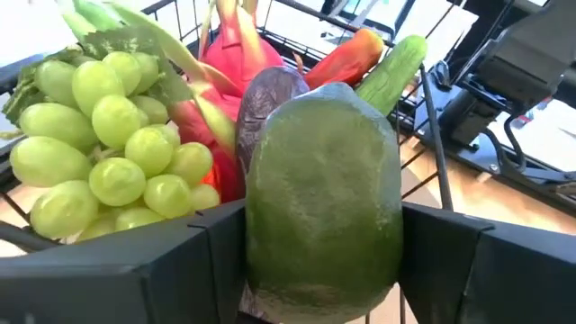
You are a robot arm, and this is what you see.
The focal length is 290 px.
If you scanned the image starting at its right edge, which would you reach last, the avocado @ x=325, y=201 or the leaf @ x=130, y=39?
the leaf
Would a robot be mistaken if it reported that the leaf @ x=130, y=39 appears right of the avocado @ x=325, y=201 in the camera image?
yes
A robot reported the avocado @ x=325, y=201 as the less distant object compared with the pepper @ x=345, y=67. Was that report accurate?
yes
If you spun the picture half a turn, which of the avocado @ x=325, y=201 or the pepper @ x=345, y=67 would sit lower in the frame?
the pepper
